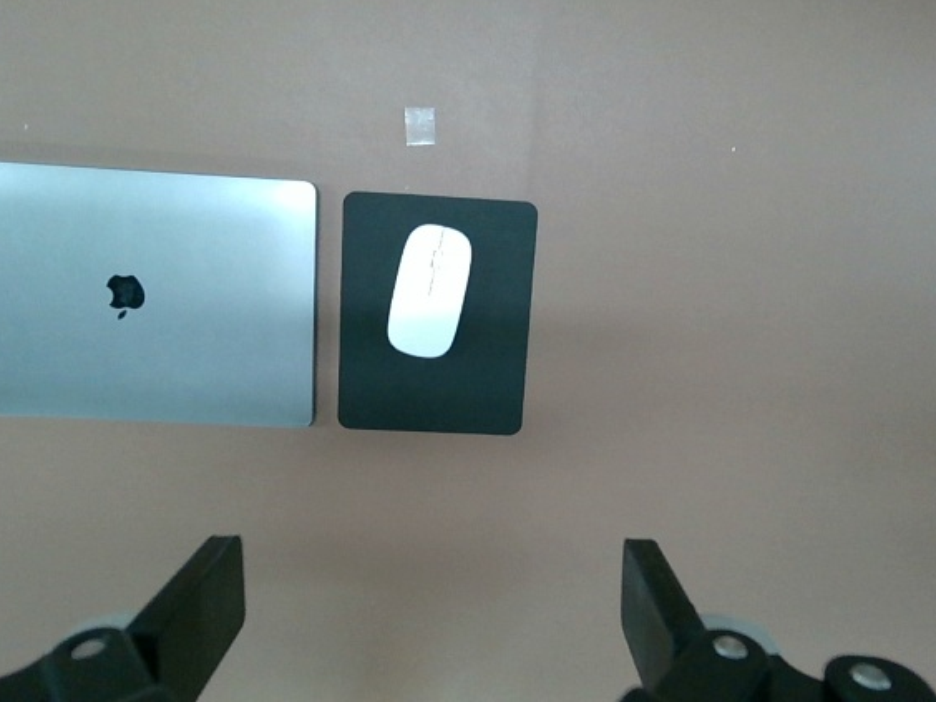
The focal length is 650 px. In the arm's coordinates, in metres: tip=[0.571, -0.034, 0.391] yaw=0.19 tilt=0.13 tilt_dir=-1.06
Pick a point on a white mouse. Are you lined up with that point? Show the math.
White mouse: at (433, 263)
Spot straight below the gripper: (443, 293)
Offset right in the picture ~ -0.007 m
Offset up in the picture ~ 0.026 m
Picture right, in the arm's axes = (cos(yaw), sin(yaw)) = (cos(0.19), sin(0.19)) = (0.982, 0.189)
Picture up, in the arm's axes = (-sin(yaw), cos(yaw)) = (-0.189, 0.982)
Move = offset right * picture right + offset up * picture up = -0.007 * (0.982, 0.189) + 0.026 * (-0.189, 0.982) = (-0.012, 0.024) m
New position = tip + move = (0.571, -0.034) + (-0.012, 0.024) = (0.559, -0.010) m
Distance to move = sqrt((-0.012)**2 + 0.024**2) = 0.027 m
Lined up (within 0.02 m)? 0.027 >= 0.02, so no
